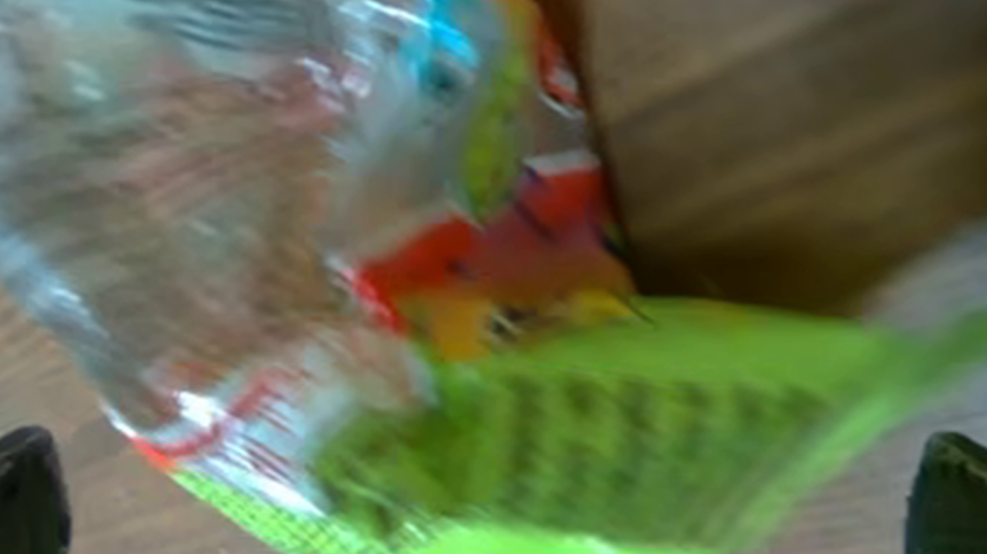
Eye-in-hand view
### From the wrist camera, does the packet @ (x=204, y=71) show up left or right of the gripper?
I'd say left.

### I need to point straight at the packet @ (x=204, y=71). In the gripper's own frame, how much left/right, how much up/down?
You'd move 2.8 cm to the left and 3.8 cm up.

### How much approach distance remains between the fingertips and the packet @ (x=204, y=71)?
1.6 cm.

